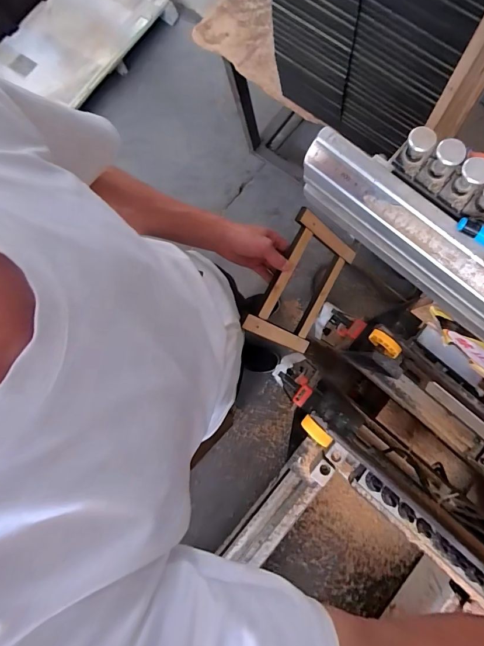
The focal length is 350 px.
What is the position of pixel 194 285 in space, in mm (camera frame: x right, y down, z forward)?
(-54, -52, 451)

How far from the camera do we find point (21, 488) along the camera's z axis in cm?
19.0

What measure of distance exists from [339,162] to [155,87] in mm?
2042

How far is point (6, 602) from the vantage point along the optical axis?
0.186m

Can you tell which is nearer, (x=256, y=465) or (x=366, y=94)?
(x=366, y=94)

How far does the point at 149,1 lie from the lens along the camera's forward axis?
1894 millimetres

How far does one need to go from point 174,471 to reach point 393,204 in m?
0.258

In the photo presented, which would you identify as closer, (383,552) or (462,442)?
(462,442)

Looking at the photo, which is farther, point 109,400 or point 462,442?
point 462,442

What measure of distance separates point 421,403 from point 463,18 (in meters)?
0.833

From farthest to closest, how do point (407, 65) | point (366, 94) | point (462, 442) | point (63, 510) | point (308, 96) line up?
point (462, 442) > point (308, 96) > point (366, 94) > point (407, 65) > point (63, 510)

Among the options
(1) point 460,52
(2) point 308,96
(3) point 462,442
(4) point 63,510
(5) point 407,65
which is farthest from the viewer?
(3) point 462,442

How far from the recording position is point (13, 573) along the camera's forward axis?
7.60 inches

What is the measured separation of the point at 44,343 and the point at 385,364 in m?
0.485

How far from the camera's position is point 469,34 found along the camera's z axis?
39.5 centimetres

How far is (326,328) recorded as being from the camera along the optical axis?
1.270m

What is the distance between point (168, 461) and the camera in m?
0.280

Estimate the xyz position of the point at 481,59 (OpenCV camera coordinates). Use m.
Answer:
(0.348, -0.385, 0.414)

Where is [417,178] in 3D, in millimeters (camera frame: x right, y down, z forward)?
(131, -109, 230)

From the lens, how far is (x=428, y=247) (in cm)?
23.7

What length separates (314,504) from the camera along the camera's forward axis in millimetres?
1494

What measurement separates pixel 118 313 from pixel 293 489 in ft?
3.644

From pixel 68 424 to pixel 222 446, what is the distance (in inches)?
54.96
